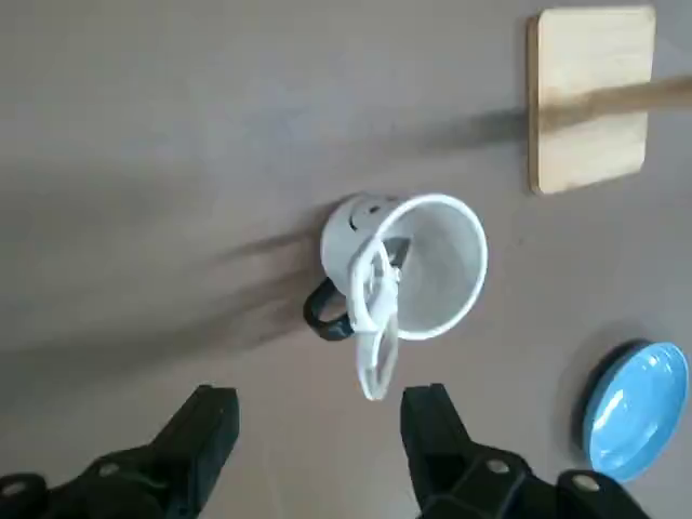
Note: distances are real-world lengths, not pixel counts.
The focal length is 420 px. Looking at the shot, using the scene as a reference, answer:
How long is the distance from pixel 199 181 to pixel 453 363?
0.287 meters

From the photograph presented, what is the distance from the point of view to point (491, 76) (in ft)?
1.178

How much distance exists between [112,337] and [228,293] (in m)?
0.080

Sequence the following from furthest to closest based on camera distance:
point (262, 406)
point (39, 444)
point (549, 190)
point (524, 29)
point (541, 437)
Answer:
point (541, 437)
point (549, 190)
point (524, 29)
point (262, 406)
point (39, 444)

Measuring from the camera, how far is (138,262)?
0.895ft

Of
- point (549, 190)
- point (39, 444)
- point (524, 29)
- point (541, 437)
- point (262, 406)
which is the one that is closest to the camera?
point (39, 444)

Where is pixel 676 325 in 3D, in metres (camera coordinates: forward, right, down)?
(0.577, 0.455, 0.086)

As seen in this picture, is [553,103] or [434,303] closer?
[434,303]

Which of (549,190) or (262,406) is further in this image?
(549,190)

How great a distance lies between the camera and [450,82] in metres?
0.343

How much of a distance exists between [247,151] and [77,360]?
0.177m

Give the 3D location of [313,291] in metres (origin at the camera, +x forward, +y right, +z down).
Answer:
(0.330, -0.029, 0.022)

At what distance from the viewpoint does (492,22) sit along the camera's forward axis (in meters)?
0.348

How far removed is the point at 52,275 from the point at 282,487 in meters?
0.246

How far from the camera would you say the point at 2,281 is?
24.4cm

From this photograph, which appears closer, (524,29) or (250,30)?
(250,30)

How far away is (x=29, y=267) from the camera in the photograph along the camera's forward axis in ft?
0.814

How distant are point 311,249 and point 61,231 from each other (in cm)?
16.3

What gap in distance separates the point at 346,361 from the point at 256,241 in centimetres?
13.1

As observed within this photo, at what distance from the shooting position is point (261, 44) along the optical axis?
0.907 feet

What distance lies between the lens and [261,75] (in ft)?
0.920

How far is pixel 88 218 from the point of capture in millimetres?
255

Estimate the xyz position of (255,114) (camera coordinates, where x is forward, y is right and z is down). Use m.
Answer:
(0.284, -0.064, -0.102)
